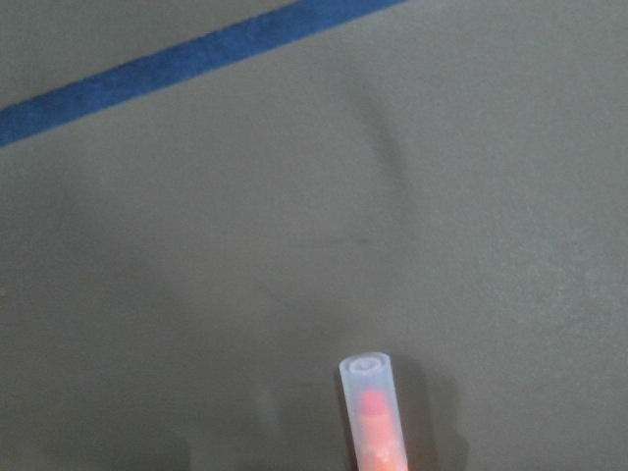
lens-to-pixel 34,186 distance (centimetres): 13.7
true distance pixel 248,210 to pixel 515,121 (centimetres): 8.5
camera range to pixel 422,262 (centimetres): 14.3
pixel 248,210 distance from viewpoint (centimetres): 14.0
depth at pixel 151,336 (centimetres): 14.4
